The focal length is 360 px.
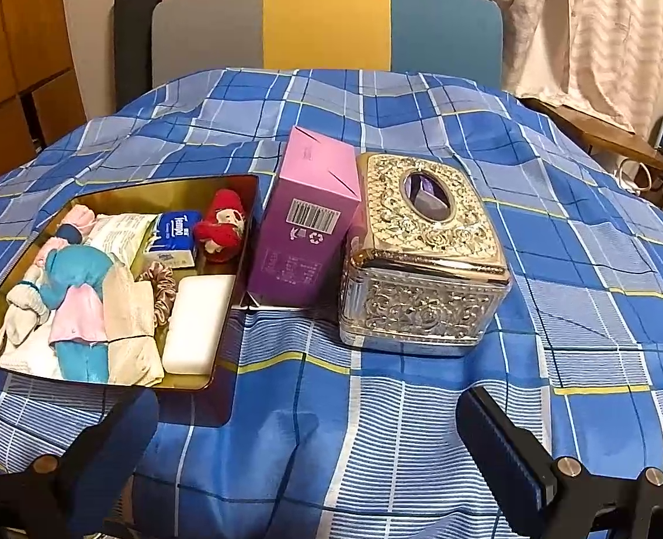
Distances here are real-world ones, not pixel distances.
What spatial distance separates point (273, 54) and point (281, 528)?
1098mm

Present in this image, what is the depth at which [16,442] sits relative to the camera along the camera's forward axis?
19.2 cm

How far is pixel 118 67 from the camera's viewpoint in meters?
0.98

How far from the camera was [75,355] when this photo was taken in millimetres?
224

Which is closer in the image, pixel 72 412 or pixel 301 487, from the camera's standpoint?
pixel 301 487

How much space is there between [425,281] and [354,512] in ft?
0.52

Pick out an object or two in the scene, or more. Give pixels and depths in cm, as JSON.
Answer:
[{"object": "gold tin", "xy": [108, 200], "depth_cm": 40.6}]

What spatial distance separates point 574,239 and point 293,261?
42.4cm

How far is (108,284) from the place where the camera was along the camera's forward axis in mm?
264

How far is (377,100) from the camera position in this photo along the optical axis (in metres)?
0.82

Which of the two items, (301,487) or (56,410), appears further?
(56,410)

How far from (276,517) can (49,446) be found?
0.20 meters

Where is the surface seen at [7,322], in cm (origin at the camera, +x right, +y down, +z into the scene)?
(-31.9, 5.0, 24.5)

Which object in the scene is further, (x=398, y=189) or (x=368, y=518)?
(x=398, y=189)

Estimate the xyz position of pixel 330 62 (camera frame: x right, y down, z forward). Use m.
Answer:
(0.006, -0.607, 0.934)

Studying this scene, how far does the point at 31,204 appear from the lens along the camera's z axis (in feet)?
1.57

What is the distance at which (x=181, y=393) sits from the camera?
0.650 feet

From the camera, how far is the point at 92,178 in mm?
525
